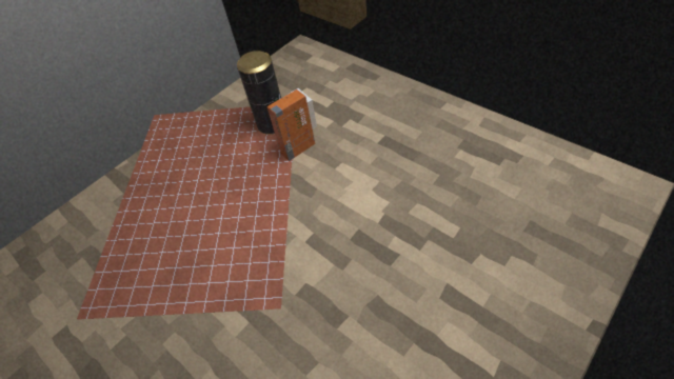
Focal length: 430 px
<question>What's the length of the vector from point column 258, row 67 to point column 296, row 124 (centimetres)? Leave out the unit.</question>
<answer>9.9</answer>
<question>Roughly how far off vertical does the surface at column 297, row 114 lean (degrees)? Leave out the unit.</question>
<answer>0</answer>
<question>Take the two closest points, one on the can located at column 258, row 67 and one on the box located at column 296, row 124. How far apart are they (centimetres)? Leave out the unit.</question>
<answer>4.1</answer>
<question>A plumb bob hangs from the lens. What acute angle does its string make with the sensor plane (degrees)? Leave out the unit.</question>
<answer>51</answer>
